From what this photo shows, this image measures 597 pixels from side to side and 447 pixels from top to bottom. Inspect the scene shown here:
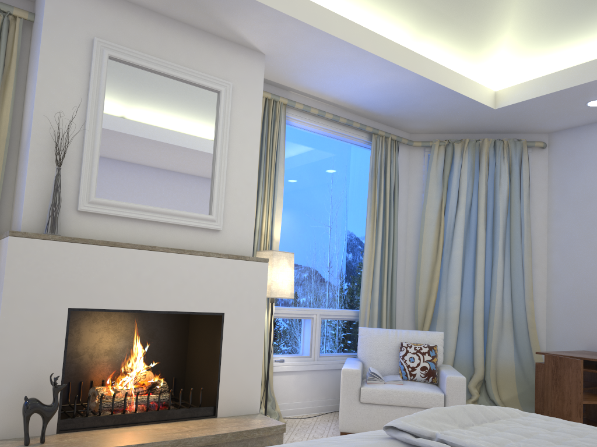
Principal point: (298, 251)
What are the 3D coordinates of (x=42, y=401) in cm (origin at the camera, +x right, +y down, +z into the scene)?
(-122, 72, 247)

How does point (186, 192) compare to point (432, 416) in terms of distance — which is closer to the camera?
point (432, 416)

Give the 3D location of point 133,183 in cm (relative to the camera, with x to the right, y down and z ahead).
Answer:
(-92, -38, 287)

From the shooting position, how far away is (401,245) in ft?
15.5

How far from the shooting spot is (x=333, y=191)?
4367mm

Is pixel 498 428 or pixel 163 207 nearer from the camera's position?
pixel 498 428

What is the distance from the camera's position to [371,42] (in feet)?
11.0

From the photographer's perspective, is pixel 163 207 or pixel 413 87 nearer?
pixel 163 207

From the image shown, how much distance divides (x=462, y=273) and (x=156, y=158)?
287 cm

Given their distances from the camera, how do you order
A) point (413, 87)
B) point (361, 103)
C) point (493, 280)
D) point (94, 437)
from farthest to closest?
point (493, 280)
point (361, 103)
point (413, 87)
point (94, 437)

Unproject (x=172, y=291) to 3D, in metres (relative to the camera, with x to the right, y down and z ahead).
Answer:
(-0.70, 0.22, 2.88)

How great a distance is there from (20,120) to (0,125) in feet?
0.45

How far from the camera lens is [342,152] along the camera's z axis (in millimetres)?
4450

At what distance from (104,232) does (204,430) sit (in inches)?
46.5

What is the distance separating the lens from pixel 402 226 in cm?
475

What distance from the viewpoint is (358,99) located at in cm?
411

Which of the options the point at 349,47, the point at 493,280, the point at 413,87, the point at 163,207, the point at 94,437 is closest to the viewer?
the point at 94,437

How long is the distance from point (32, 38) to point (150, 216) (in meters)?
1.18

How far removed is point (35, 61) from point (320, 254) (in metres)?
2.43

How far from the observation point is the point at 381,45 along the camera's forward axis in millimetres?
3399

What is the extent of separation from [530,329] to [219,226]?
2.92 metres

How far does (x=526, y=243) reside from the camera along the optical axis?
4518 mm

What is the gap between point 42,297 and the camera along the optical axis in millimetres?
2487
